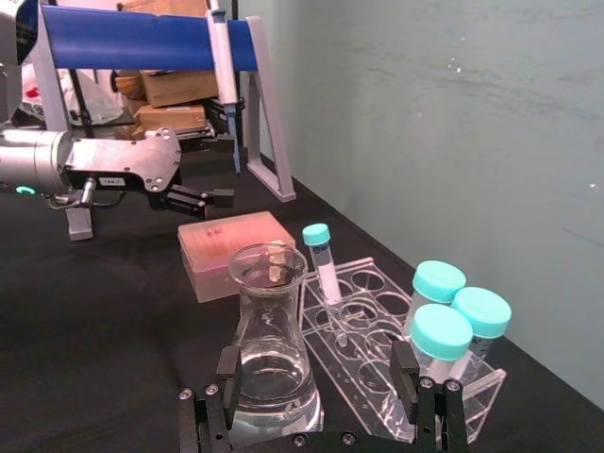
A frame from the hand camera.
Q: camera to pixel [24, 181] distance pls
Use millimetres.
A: 314 millimetres
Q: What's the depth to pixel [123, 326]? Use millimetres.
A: 360 millimetres
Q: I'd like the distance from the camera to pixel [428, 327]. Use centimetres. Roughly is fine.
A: 21 centimetres
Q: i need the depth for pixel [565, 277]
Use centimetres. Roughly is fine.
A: 66 centimetres
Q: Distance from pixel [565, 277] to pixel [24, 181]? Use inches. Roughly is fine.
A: 32 inches
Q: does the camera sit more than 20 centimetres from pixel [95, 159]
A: yes
